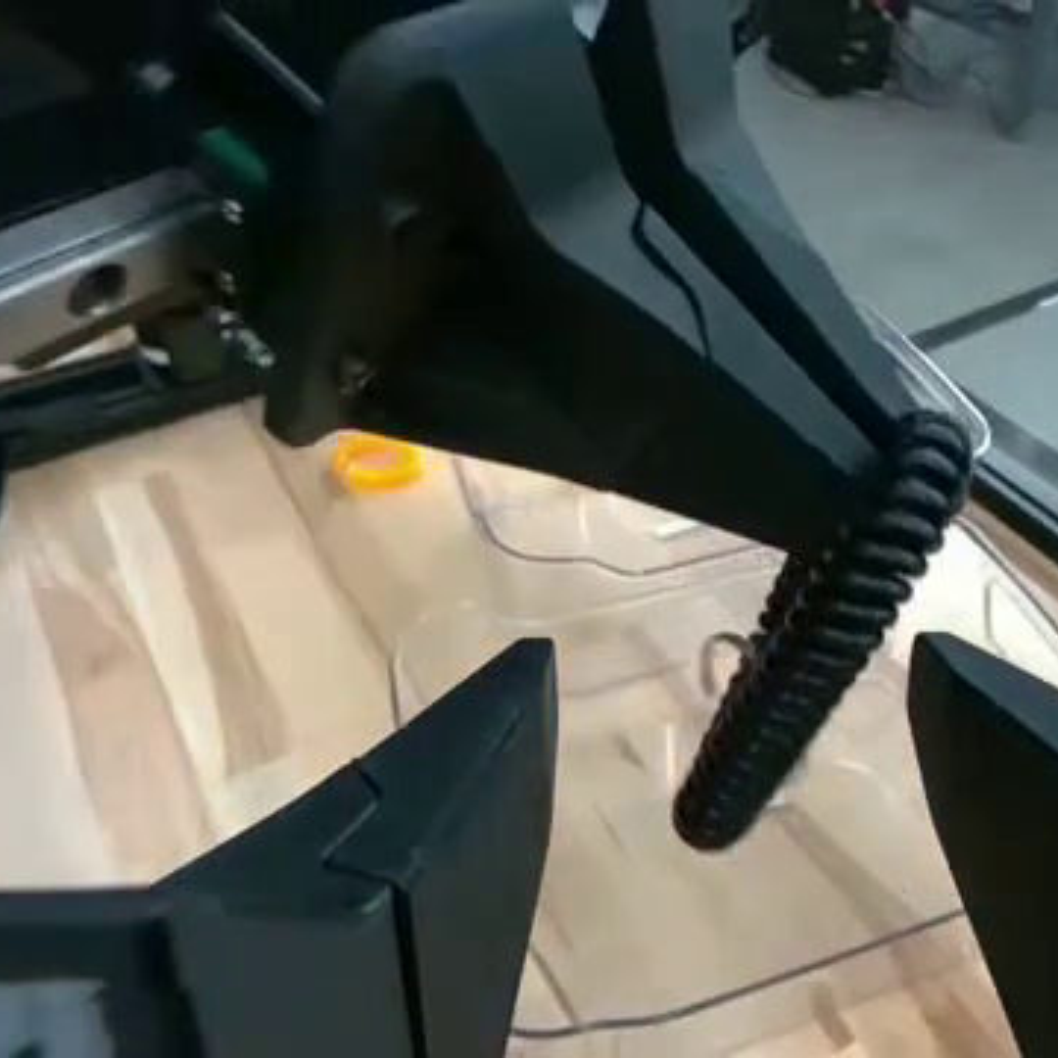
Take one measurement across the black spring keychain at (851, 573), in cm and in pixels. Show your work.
Actual size ≈ 6.1 cm
Edges: (689, 845), (946, 416)
Size in the image = √((946 − 689)² + (845 − 416)²) = 500 px
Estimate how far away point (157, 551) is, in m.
0.534
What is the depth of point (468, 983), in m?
0.074
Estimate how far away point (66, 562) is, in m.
0.525
